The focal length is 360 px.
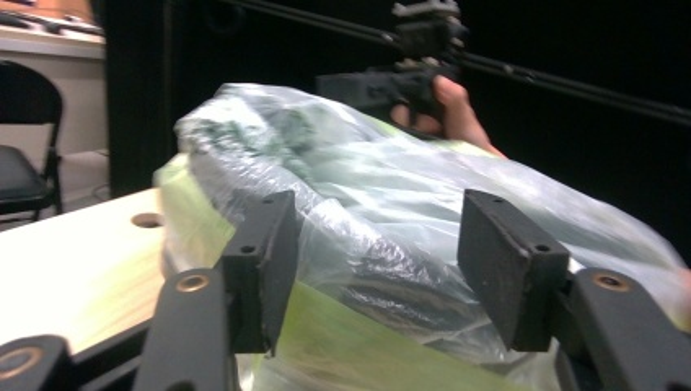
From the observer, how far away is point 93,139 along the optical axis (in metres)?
1.587

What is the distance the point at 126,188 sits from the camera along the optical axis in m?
1.530

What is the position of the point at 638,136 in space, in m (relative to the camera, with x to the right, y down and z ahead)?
(0.896, -0.183, 1.076)

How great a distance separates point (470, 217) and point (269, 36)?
1478 mm

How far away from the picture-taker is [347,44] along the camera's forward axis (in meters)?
1.292

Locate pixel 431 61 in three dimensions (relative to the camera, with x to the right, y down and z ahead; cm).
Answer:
(8.2, -13.0, 34.0)

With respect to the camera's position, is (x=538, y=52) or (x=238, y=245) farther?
(x=538, y=52)

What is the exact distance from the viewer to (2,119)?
84.0 centimetres

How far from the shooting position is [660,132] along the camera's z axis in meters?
1.056

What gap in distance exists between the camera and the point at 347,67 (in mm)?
1318

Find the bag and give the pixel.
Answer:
(367, 188)

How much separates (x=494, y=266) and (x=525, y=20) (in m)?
1.261

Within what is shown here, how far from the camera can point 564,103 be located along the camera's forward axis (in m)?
1.113

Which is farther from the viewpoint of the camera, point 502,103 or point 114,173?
point 114,173

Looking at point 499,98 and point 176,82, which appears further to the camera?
point 176,82

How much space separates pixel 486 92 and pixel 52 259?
1195 millimetres

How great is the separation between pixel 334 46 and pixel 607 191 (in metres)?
1.059

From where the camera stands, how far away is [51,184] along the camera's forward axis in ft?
3.322
